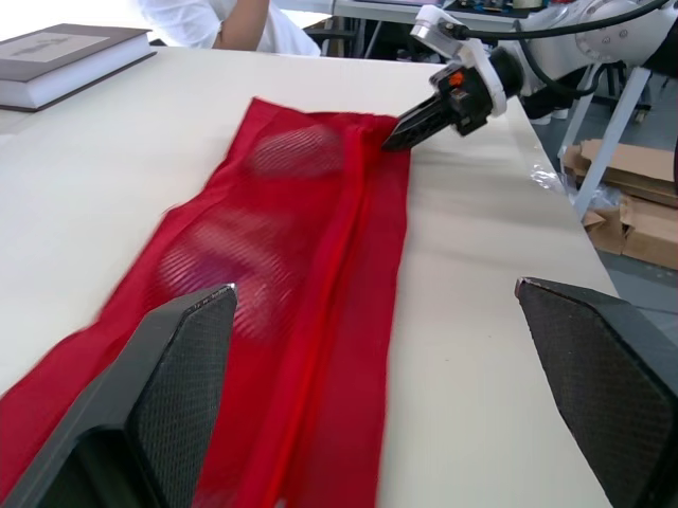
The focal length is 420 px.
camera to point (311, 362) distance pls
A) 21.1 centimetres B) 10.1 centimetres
A
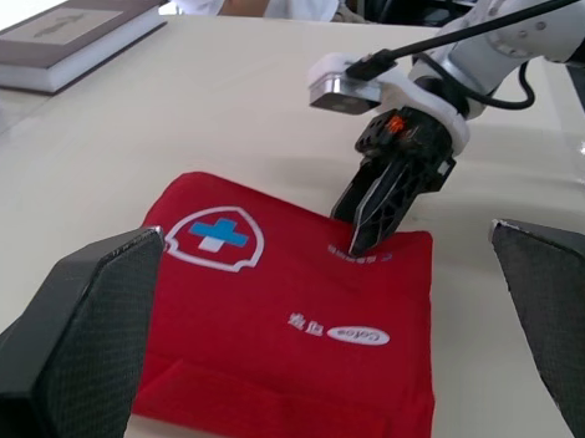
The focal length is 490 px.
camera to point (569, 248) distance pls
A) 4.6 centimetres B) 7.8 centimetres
B
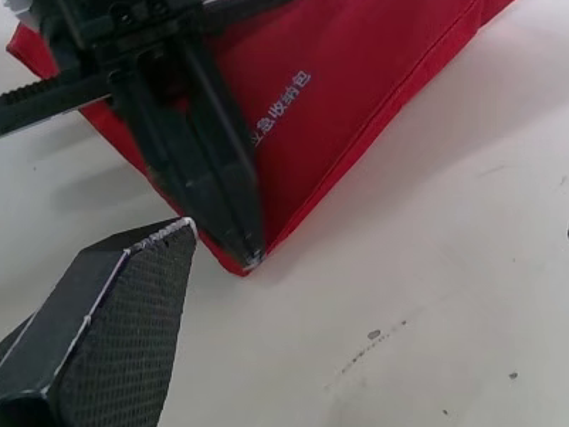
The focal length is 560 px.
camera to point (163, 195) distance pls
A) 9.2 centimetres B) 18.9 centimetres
B
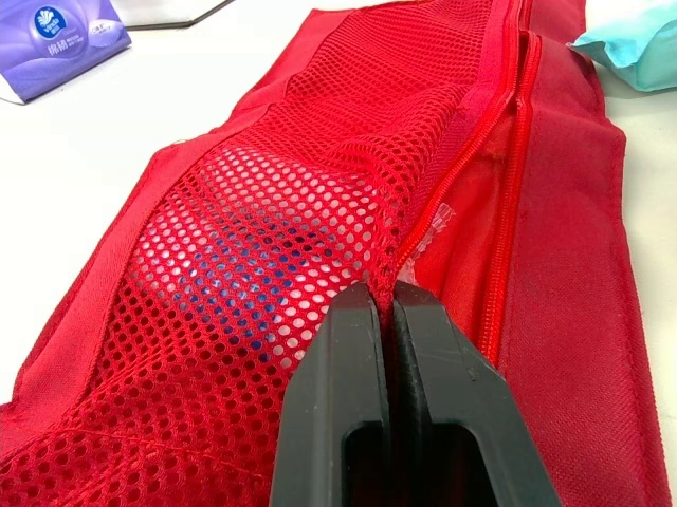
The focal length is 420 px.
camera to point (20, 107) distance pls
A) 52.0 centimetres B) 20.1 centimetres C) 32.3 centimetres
C
